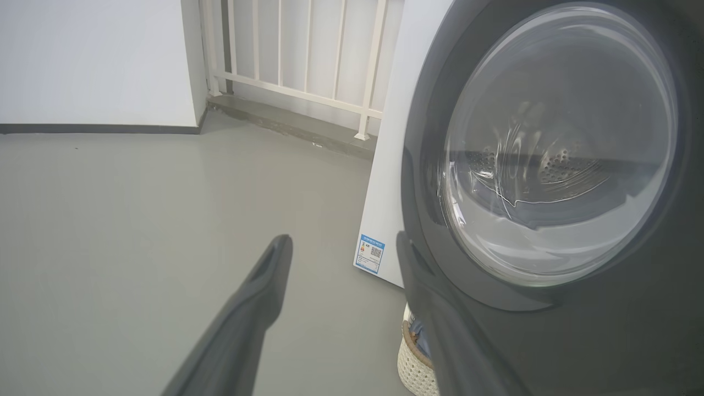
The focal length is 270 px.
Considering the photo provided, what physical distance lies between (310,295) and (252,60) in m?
1.60

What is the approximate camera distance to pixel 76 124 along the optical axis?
1.34m

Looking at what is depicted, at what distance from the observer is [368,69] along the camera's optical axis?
4.604ft

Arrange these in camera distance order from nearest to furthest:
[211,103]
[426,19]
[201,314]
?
1. [426,19]
2. [201,314]
3. [211,103]

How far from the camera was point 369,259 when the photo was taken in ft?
2.38

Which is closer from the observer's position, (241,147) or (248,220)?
(248,220)

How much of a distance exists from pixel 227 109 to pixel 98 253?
134.3cm

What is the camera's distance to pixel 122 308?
0.57m

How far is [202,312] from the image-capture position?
0.59 meters

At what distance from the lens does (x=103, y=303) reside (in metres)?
0.57

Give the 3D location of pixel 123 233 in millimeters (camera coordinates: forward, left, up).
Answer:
(767, 675, -64)

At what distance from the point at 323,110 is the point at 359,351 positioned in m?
1.50

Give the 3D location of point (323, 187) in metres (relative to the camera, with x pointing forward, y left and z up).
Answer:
(1.167, 0.130, 0.102)

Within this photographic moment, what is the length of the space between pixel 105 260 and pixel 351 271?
64.5 cm

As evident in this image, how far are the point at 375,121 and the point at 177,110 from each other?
1.08m

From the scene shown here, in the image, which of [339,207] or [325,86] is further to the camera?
[325,86]

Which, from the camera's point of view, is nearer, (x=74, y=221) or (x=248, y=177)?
(x=74, y=221)

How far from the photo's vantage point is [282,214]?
958 mm

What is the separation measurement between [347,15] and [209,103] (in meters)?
1.10

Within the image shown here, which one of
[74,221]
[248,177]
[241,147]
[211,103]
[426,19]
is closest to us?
[426,19]

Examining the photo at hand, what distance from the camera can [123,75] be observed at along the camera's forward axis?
1.28 meters

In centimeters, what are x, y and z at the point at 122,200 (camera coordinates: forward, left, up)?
(89.7, 79.1, 3.8)

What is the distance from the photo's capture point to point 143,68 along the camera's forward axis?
1.28m
